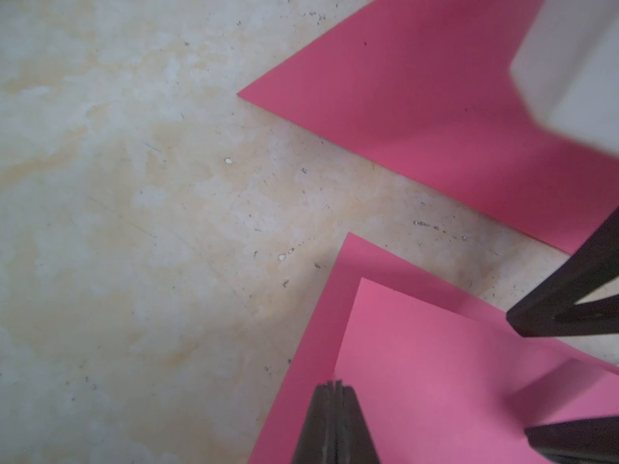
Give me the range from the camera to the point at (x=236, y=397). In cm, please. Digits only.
12.9
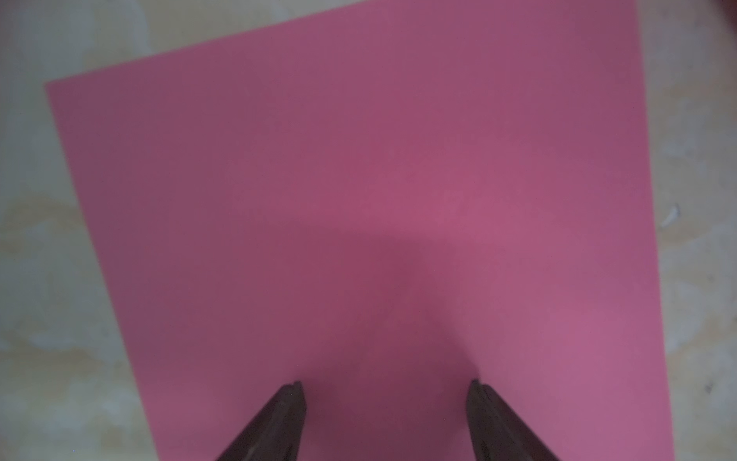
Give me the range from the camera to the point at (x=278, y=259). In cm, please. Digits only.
8.8
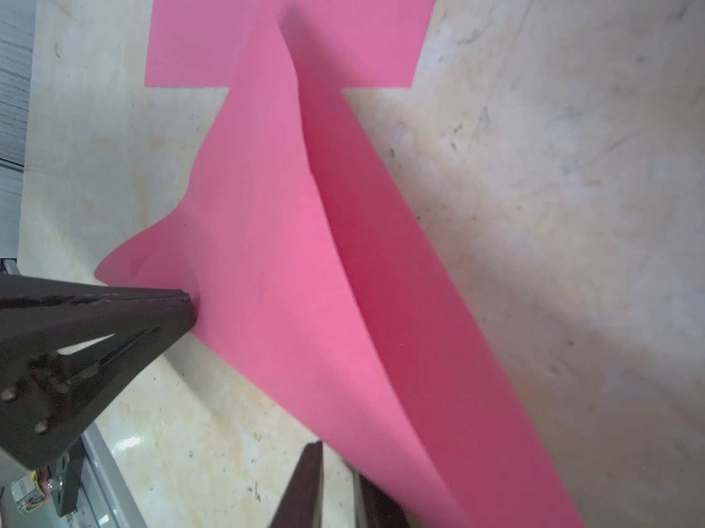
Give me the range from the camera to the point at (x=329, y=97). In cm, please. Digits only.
9.7
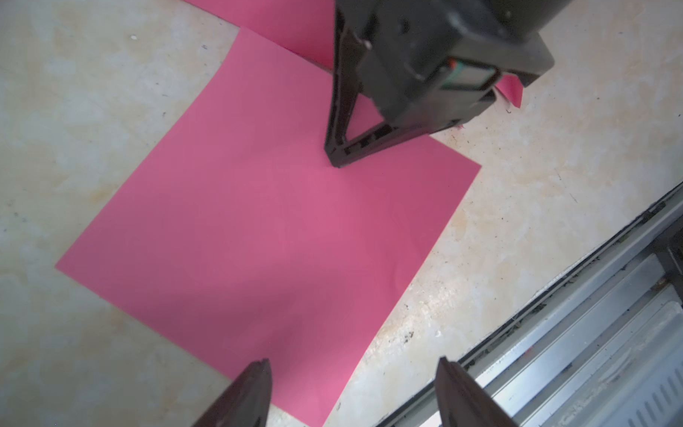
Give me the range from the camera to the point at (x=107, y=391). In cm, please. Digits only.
13.9
